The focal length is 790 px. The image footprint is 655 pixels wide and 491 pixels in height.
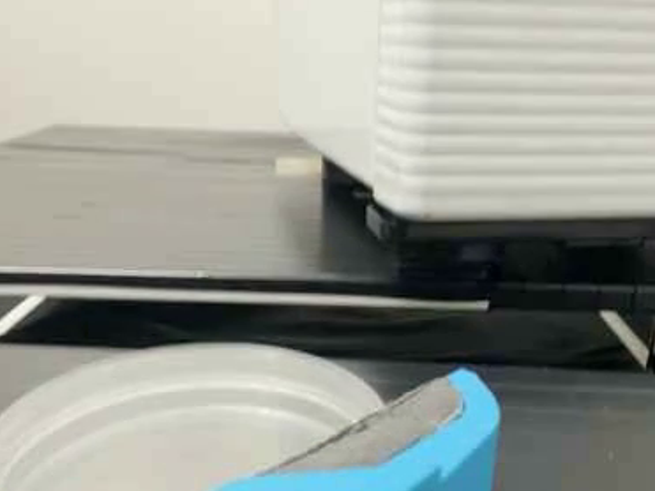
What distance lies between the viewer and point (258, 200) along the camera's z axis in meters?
0.559

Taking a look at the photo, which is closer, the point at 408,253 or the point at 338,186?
the point at 408,253

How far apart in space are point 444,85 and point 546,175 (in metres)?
0.054

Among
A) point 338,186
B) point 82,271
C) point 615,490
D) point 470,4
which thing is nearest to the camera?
point 615,490

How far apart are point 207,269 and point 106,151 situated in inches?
16.32

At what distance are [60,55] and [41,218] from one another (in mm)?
537

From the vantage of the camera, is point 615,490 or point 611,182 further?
point 611,182

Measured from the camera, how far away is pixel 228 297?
377mm

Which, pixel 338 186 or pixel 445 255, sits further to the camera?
pixel 338 186

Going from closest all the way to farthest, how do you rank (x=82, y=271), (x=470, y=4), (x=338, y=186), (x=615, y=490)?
(x=615, y=490)
(x=470, y=4)
(x=82, y=271)
(x=338, y=186)

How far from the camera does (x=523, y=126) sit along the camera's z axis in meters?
0.298

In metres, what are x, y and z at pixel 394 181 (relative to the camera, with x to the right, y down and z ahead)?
(0.026, -0.025, 0.307)

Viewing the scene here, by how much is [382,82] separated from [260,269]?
120mm

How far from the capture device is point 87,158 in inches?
28.45

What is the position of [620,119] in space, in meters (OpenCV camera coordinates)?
(0.111, -0.048, 0.301)

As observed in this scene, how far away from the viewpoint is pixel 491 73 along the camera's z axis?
0.956 ft

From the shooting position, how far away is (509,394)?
0.245m

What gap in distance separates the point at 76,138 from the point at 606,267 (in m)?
0.607

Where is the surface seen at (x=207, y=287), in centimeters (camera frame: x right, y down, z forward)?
(-5.7, 2.0, 37.8)

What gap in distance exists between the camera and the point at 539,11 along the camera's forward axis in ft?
0.942

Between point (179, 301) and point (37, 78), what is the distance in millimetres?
683

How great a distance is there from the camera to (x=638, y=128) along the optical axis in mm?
303

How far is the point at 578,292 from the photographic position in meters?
0.367
